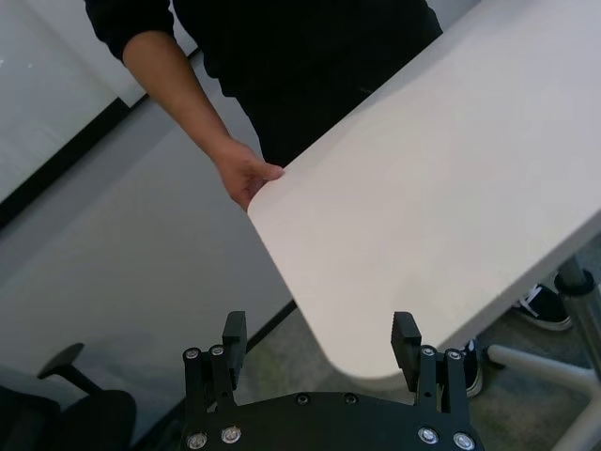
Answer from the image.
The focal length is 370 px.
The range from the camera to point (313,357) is 133.8 cm.
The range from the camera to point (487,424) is 86.2 cm.
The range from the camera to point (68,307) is 129.0 cm.
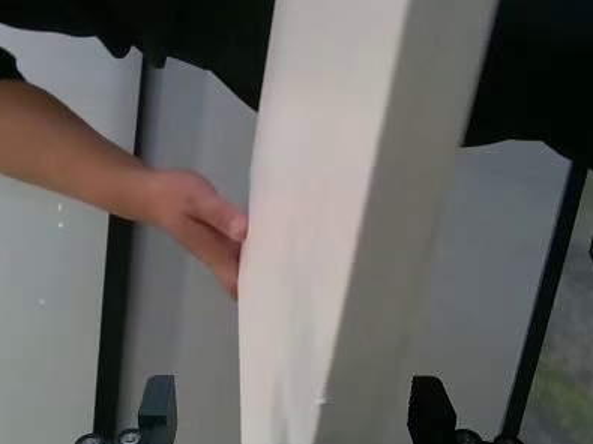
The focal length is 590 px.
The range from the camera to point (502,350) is 145.0 cm.
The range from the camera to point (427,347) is 142.3 cm.
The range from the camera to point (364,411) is 12.1 cm.
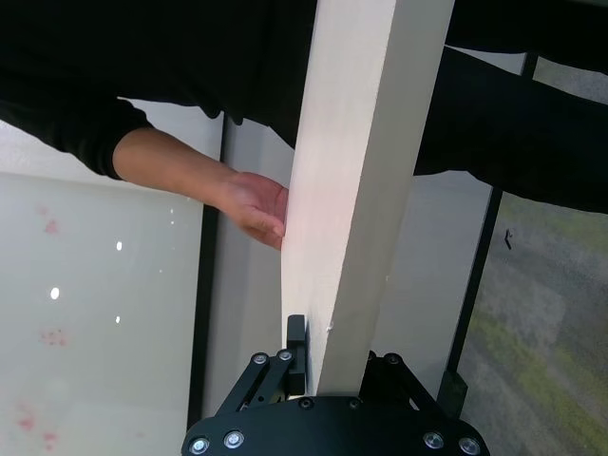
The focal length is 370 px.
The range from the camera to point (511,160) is 56.9 cm.
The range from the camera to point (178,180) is 52.2 cm.
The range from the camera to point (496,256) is 129.8 cm.
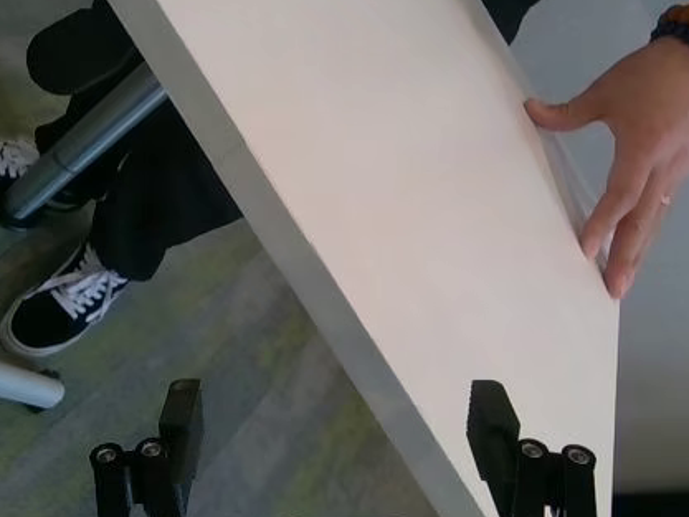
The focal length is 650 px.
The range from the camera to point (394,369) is 20.1 cm.
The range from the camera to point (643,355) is 149.3 cm.
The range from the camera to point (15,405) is 88.0 cm.
